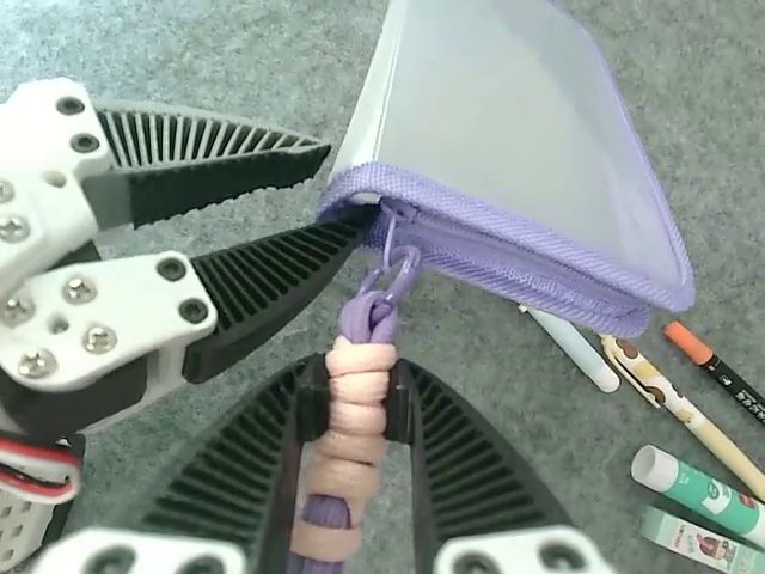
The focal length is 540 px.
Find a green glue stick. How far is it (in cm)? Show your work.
Location: (658, 469)
Opposite edges: (695, 511), (712, 478)
Apparent span = √((712 − 695)² + (511 − 478)²) = 37 px
True span ≈ 1.9 cm
Distance = focal length × true span / apparent span = 540 × 1.9 / 37 = 27.7 cm
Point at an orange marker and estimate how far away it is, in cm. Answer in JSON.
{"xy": [678, 334], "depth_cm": 29.7}
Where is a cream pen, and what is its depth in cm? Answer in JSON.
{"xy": [625, 358], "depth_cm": 29.5}
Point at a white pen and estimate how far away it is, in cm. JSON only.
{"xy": [564, 334], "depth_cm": 29.5}
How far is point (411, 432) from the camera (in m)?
0.114
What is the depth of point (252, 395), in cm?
11.5
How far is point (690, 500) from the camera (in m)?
0.278
